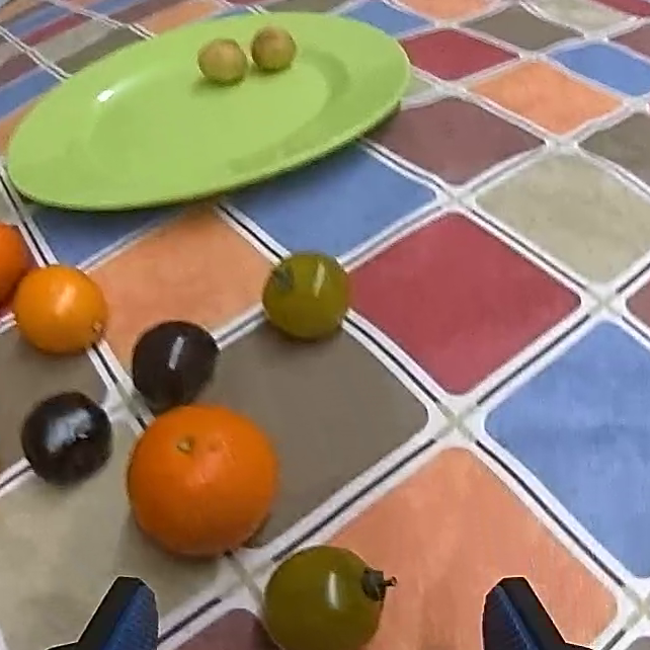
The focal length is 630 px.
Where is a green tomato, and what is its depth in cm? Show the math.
Position in the image: (324, 595)
Edges: (267, 582), (377, 623)
Size in the image = √((377 − 267)² + (623 − 582)²) = 117 px
Physical size ≈ 2.7 cm
Distance = focal length × physical size / size in the image = 630 × 2.7 / 117 = 14.5 cm
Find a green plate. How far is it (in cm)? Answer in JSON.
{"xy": [134, 134], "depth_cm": 30.1}
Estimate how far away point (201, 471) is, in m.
0.146
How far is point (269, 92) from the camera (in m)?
0.306
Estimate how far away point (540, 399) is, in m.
0.183
